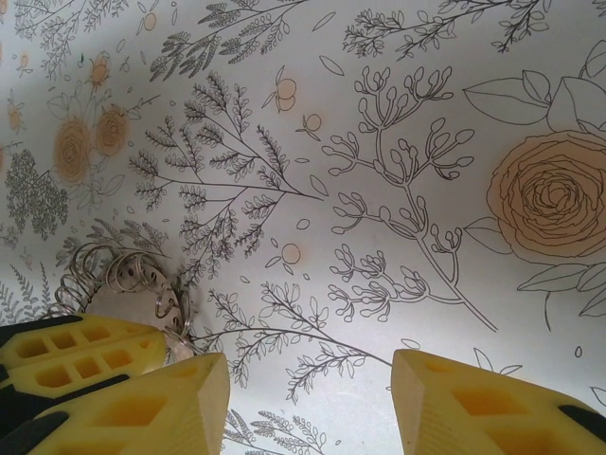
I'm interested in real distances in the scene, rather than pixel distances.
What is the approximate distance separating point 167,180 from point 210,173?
0.099 ft

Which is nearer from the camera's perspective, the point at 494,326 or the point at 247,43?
the point at 494,326

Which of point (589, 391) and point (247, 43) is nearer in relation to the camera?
point (589, 391)

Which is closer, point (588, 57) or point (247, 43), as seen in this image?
point (588, 57)

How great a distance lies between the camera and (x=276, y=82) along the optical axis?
6.25 inches

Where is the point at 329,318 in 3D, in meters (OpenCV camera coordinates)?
(0.010, 0.037, 0.149)

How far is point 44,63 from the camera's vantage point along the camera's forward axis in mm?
247

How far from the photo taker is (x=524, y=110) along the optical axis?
0.115 m

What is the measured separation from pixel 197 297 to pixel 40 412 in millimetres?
77

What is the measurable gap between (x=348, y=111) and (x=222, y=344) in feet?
0.396

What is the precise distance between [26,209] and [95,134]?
0.096m

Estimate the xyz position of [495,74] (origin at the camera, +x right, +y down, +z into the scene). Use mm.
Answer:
(61, -49, 118)

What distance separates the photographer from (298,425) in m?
0.158

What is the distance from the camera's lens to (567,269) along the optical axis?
0.111 metres

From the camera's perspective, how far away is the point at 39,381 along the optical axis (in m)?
0.129

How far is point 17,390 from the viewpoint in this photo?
0.401 feet

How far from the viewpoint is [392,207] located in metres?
0.136

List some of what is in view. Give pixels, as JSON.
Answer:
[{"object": "rings", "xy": [127, 276]}]
